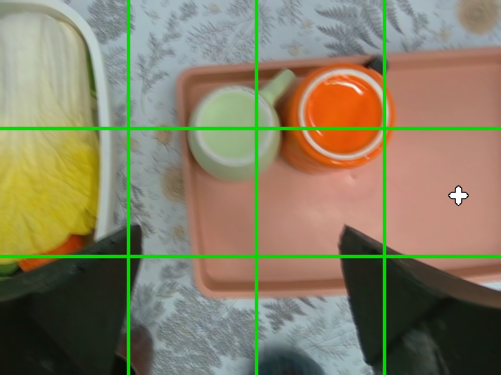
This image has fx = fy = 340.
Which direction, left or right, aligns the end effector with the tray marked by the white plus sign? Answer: Horizontally, the tray marked by the white plus sign is offset from the gripper to the right.
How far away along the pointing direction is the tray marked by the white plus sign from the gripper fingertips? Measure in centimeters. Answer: Measured along the approach axis, the fingertips are short of the tray marked by the white plus sign by 13.6 centimetres.
